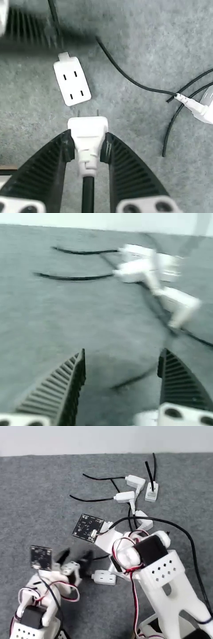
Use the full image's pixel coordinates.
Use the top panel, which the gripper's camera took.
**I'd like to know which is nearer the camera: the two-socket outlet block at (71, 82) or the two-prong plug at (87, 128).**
The two-prong plug.

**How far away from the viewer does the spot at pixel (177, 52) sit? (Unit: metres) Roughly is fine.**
About 0.25 meters.

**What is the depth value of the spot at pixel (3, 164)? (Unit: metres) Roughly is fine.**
About 0.24 meters.

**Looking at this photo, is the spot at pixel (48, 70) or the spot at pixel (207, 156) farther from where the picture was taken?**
The spot at pixel (207, 156).

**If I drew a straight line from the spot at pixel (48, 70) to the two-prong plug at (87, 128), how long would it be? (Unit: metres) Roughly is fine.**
About 0.13 meters.

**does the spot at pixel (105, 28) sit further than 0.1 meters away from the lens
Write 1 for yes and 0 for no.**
1

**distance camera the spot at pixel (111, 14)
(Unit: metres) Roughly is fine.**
About 0.23 meters.

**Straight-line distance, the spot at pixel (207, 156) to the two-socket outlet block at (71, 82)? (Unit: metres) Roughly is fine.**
About 0.22 meters.

